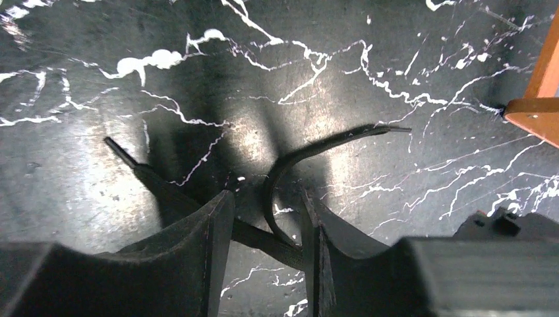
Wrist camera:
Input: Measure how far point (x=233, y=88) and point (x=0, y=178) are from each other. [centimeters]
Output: Close to 10.9 cm.
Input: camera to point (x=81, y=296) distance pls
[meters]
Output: Looks like 0.038 m.
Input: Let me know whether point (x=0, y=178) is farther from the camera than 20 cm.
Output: no
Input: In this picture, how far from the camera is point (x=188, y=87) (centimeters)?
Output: Looks like 14.1 cm.
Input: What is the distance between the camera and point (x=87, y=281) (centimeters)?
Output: Roughly 3.9 cm.
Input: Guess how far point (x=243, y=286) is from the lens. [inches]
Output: About 6.7 in.
